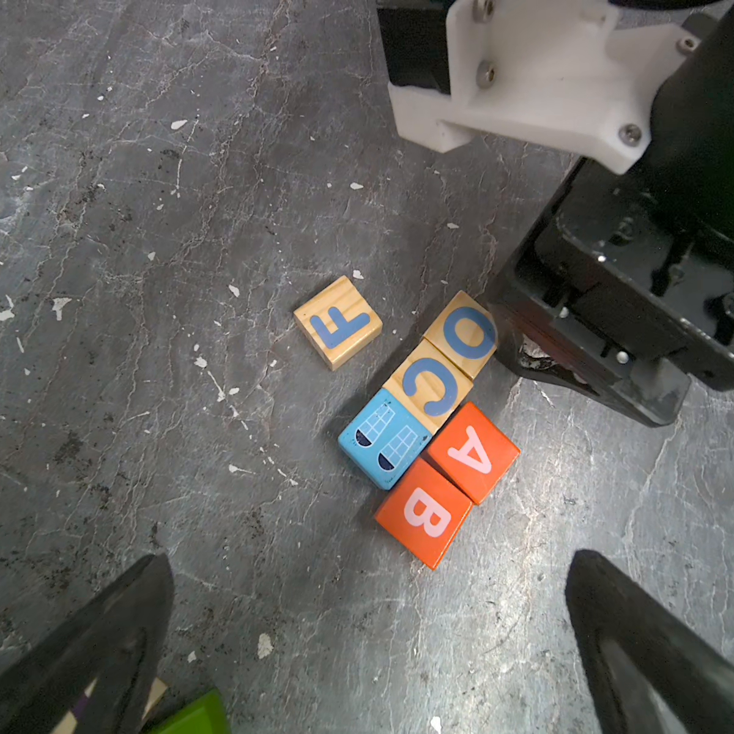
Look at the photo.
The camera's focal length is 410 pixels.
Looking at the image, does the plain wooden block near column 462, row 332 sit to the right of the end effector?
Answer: Yes
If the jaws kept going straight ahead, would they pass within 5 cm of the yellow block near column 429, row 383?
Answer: Yes
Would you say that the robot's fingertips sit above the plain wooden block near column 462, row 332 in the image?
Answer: No
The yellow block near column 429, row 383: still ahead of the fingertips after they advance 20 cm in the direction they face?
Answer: No
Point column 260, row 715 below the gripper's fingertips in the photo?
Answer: Yes
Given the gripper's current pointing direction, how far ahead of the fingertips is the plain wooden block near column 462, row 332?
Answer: 110 mm
